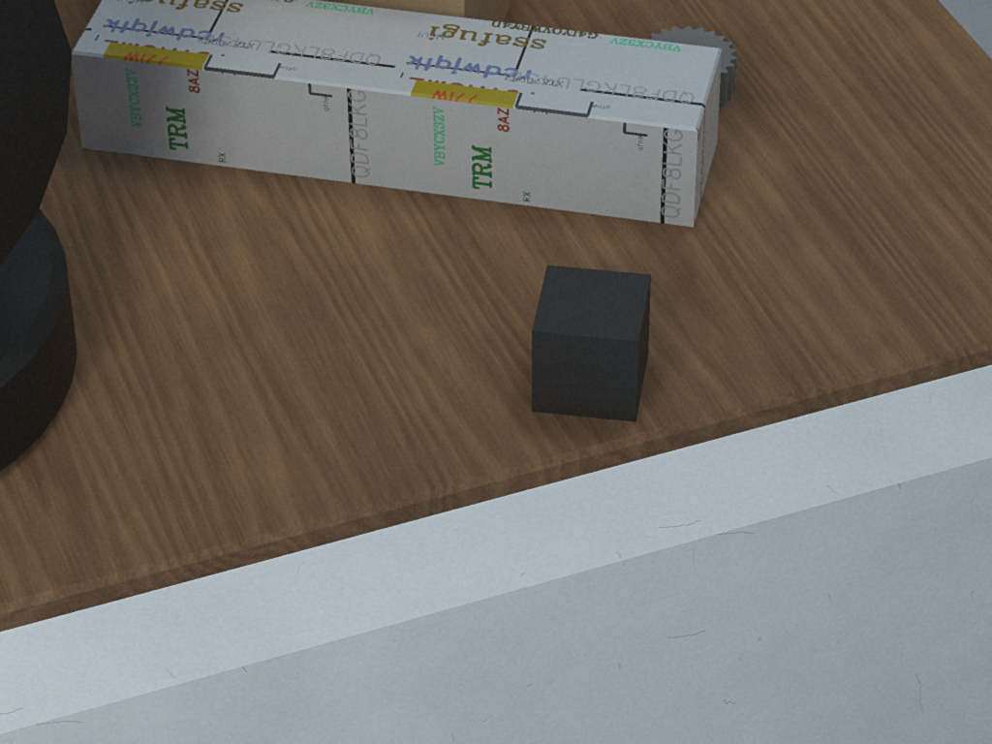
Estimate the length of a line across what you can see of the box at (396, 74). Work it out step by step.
Physical size ~ 5.5 cm
Edges: (383, 186), (404, 11)
Size in pixels = sqrt((404 - 383)**2 + (186 - 11)**2) = 176 px
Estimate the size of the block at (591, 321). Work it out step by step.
Physical size ~ 4.1 cm
Edges: (583, 415), (597, 269)
Size in pixels = sqrt((597 - 583)**2 + (415 - 269)**2) = 147 px
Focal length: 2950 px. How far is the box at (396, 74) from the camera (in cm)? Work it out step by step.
Distance = focal length * physical size / size in pixels = 2950 * 5.5 / 176 = 92.2 cm
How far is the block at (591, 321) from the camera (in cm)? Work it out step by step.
Distance = focal length * physical size / size in pixels = 2950 * 4.1 / 147 = 82.3 cm
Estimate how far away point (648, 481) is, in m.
0.46
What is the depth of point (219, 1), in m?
0.92
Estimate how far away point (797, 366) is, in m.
0.84
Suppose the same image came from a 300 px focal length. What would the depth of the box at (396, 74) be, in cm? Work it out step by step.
Distance = focal length * physical size / size in pixels = 300 * 5.5 / 176 = 9.4 cm
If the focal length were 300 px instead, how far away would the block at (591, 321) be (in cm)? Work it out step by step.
Distance = focal length * physical size / size in pixels = 300 * 4.1 / 147 = 8.4 cm
